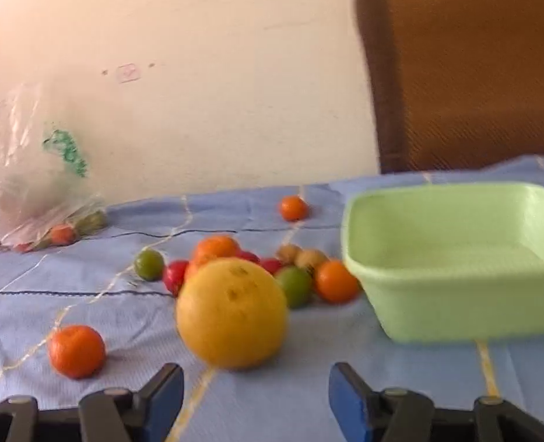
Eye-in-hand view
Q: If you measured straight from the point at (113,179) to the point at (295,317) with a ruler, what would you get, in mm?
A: 451 millimetres
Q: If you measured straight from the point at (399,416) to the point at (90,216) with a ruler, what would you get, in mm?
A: 600 millimetres
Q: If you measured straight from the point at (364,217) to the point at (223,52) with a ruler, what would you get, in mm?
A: 318 millimetres
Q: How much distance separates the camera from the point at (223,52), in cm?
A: 53.4 centimetres
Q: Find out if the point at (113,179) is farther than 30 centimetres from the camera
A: yes
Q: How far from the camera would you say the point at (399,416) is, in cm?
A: 8.0 centimetres
